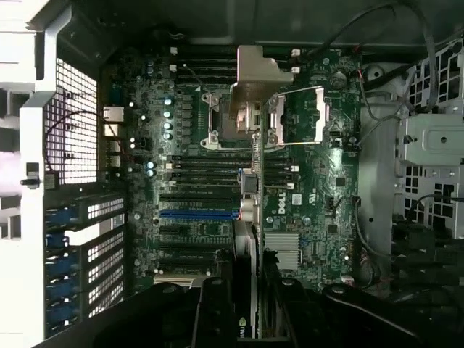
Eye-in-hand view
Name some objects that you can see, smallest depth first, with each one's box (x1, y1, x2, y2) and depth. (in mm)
blue PCIe slot: [46, 278, 78, 302]; 235 mm
black cable: [405, 194, 464, 223]; 337 mm
blue PCIe slot: [160, 210, 239, 220]; 347 mm
black RAM slot: [177, 59, 237, 71]; 348 mm
black RAM slot: [171, 175, 237, 184]; 349 mm
black RAM slot: [160, 194, 236, 203]; 349 mm
black RAM slot: [173, 161, 251, 171]; 350 mm
black RAM slot: [171, 170, 238, 180]; 351 mm
green computer motherboard: [110, 46, 360, 292]; 353 mm
black RAM slot: [159, 241, 231, 252]; 357 mm

